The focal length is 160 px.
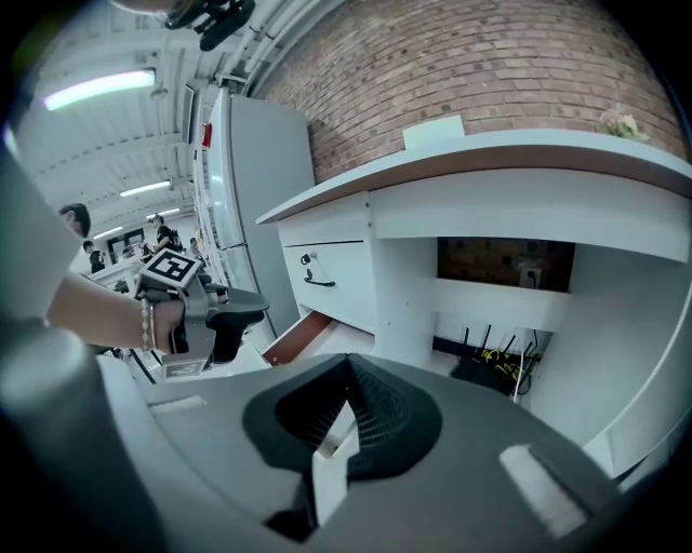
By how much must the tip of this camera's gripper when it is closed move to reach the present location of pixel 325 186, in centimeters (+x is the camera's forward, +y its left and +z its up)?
(9.1, 2.4, 16.5)

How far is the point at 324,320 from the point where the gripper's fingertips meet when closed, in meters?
0.499

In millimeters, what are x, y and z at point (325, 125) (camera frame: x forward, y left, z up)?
(794, 145, 891)

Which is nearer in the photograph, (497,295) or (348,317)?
(348,317)

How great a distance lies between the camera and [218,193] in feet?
2.106

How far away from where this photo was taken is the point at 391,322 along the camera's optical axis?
34.3 cm

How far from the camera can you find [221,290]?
0.198 m

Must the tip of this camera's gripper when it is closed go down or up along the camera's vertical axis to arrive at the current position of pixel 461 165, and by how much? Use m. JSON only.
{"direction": "up", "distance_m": 0.159}

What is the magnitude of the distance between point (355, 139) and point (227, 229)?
78.6 centimetres

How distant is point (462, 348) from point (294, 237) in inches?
33.49

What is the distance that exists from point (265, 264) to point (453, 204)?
0.791 meters

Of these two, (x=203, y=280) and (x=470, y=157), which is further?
(x=203, y=280)

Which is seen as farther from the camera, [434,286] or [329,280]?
[434,286]

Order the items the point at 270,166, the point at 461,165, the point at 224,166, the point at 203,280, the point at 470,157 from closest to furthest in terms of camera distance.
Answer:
the point at 470,157, the point at 461,165, the point at 203,280, the point at 224,166, the point at 270,166

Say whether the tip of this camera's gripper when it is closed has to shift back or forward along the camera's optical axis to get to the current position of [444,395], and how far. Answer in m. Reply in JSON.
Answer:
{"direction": "back", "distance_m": 0.053}

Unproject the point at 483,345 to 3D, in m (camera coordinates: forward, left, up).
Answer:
(0.575, -0.599, -0.327)

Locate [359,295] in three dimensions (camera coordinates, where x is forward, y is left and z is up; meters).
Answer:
(0.312, -0.019, -0.045)

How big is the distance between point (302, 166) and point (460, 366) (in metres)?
1.308

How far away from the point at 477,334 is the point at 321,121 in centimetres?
144.0

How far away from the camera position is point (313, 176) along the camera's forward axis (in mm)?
907

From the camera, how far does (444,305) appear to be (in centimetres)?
59.1

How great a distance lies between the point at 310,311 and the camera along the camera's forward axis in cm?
53.6

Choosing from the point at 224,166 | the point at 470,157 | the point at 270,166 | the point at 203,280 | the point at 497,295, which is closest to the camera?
the point at 470,157

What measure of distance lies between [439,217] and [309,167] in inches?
37.92

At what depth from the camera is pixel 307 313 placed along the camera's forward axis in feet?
1.741

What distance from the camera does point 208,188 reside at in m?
0.827

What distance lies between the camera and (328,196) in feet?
0.770
